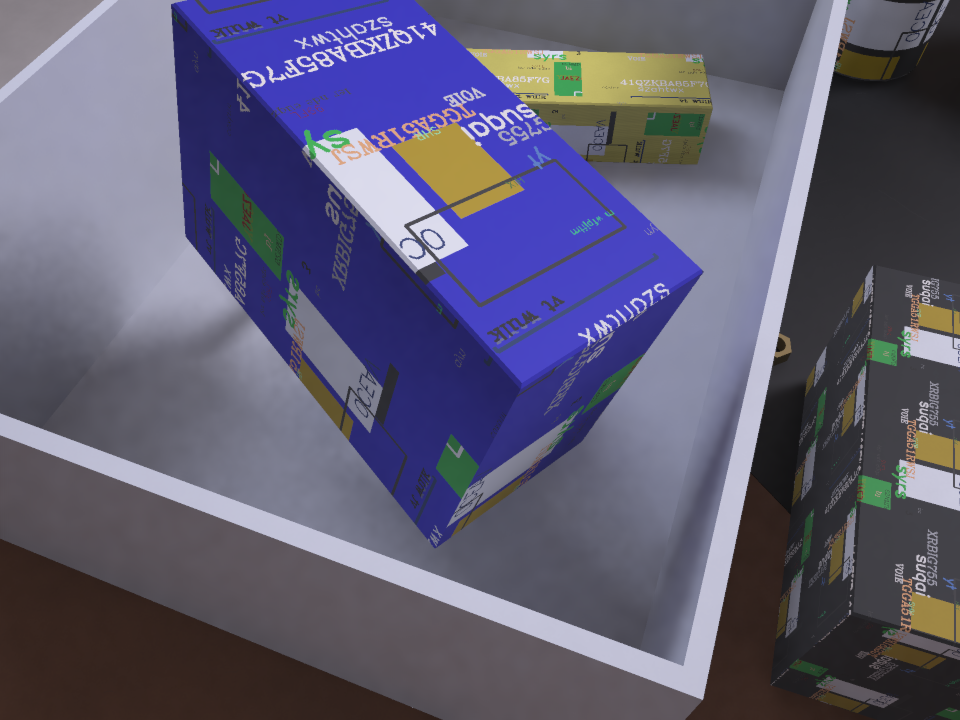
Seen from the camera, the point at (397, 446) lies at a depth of 233 millimeters.
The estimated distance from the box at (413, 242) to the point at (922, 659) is 178 millimeters.
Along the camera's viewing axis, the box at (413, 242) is 189 millimeters out.
